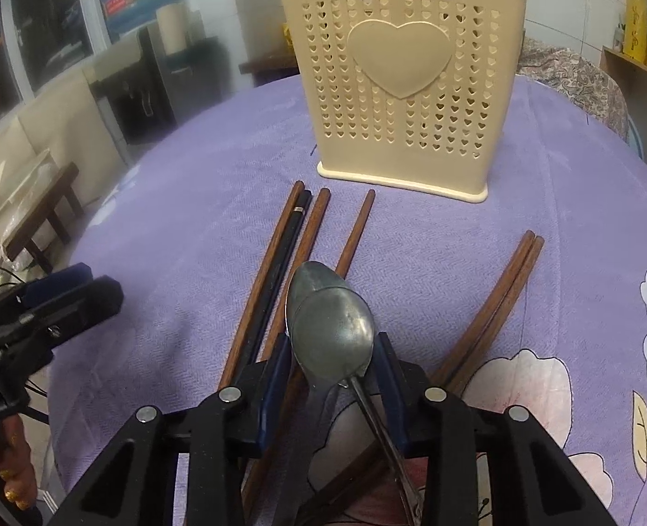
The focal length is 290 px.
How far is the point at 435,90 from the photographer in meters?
0.132

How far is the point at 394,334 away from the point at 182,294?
5.02 inches

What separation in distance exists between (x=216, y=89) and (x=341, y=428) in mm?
1115

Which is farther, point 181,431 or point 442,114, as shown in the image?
point 442,114

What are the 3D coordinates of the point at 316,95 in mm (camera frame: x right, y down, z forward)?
(-5, -109, 164)

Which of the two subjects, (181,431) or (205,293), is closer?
(181,431)

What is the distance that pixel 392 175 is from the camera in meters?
0.195

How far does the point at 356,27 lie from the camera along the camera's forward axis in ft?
0.381

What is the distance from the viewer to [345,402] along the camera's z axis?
11.5cm

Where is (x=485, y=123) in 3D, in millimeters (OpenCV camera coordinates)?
(94, -83, 134)

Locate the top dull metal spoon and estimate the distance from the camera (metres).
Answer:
(333, 329), 0.118 metres

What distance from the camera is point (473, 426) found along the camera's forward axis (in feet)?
0.195

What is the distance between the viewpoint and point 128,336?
14.9 centimetres

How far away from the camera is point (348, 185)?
0.205 m

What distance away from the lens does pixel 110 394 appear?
0.125 m

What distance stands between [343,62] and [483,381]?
18.6 centimetres

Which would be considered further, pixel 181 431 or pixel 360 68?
pixel 360 68

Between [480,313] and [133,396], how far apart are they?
194mm
